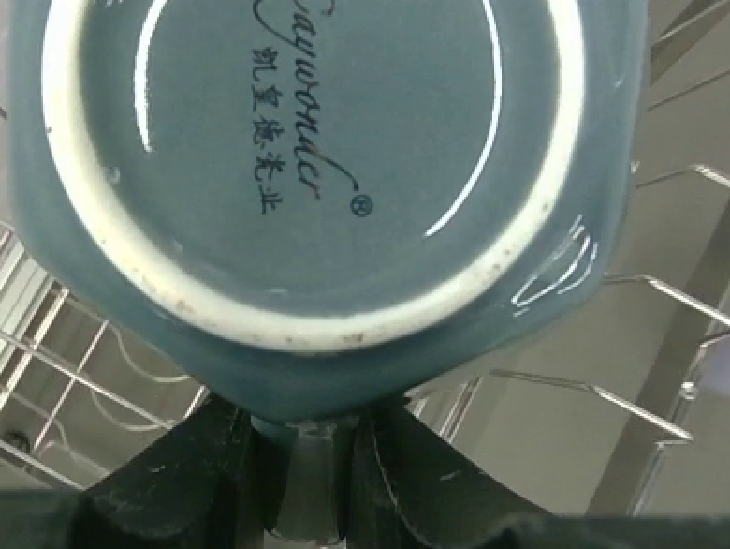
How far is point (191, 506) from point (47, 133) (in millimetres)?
43

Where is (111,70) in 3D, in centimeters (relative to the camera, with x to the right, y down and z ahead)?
(-2.9, -2.4, 8.2)

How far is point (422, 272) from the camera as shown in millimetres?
85

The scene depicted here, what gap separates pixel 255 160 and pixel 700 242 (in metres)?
0.567

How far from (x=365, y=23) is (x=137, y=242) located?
3.7 centimetres

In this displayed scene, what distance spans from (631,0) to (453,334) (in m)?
0.043

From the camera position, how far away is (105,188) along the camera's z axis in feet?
0.263

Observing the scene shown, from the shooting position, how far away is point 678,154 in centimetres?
59.7

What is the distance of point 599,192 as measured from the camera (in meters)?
0.089

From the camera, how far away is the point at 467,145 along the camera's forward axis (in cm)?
8.7

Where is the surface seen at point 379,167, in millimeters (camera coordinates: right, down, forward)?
(2, -12, 86)

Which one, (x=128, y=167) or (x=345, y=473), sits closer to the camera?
(x=128, y=167)

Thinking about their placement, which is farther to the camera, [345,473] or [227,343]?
[345,473]

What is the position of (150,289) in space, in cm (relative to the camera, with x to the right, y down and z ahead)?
(-2.4, 0.2, 8.0)

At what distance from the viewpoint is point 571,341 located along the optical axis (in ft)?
1.861

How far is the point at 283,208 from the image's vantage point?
3.35 inches

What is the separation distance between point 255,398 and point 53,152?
0.037 m

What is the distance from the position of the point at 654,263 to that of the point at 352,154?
0.542m

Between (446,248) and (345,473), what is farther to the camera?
(345,473)

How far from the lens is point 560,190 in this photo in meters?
0.086

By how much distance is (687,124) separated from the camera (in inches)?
23.67
